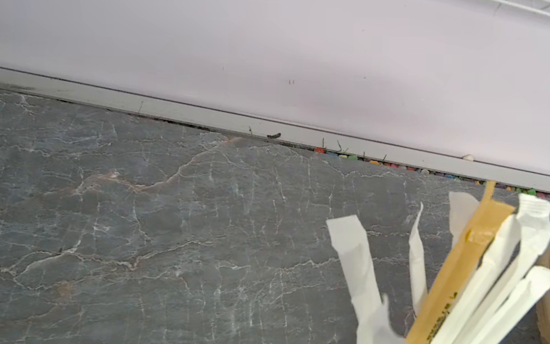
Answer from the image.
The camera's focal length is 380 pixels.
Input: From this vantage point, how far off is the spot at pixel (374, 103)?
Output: 37.0 centimeters
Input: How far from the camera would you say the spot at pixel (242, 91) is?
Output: 40.9 centimeters
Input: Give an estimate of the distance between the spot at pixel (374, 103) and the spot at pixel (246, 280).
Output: 19.5 centimeters
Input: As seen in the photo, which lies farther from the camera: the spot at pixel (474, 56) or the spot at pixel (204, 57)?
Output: the spot at pixel (204, 57)
